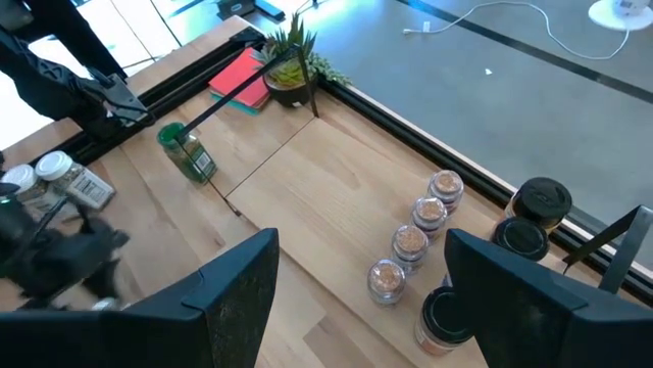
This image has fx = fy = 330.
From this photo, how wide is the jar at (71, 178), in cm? 4.7
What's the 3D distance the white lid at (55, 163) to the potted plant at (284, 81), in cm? 37.0
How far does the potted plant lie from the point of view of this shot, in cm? 57.3
